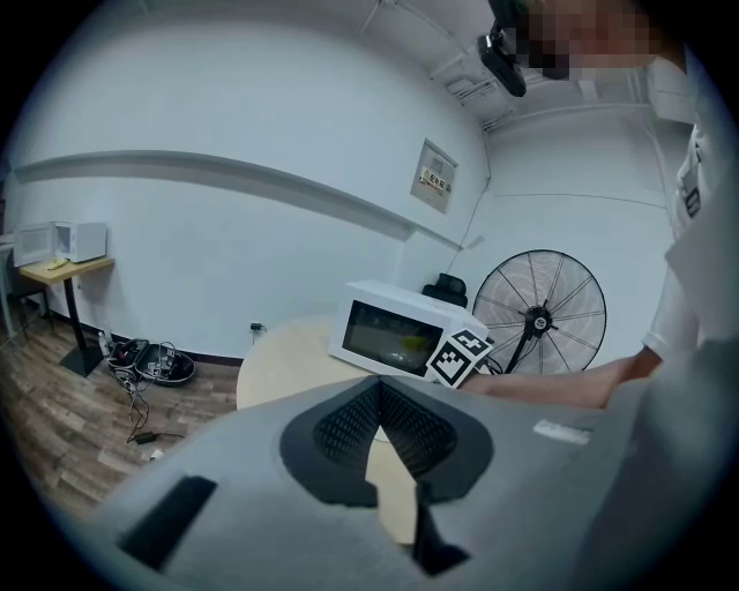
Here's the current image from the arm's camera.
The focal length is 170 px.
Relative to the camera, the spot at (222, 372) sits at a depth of 41.3 inches.
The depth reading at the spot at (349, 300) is 20.2 inches.
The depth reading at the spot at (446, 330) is 17.7 inches.
